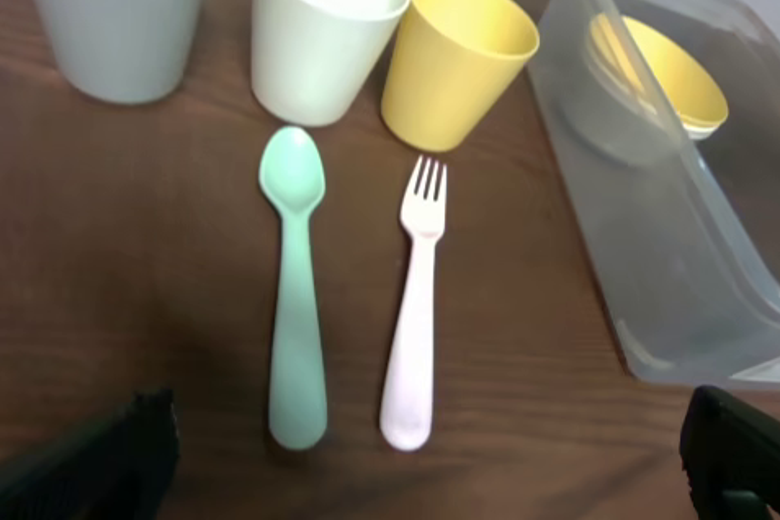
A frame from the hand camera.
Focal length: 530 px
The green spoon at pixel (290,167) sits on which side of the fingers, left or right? left
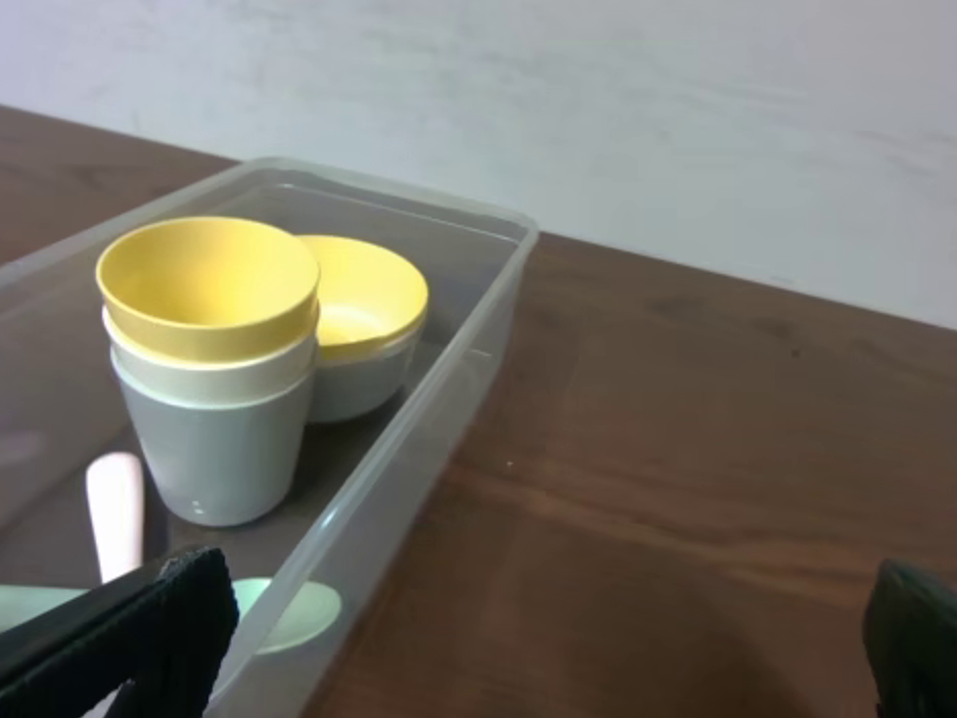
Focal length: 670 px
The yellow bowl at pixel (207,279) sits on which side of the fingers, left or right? left
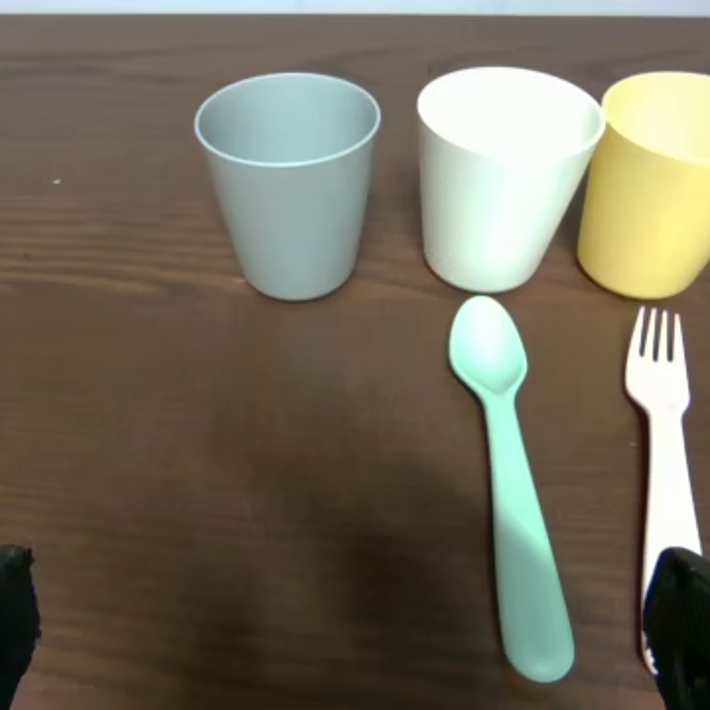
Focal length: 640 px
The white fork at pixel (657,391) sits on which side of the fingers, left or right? right
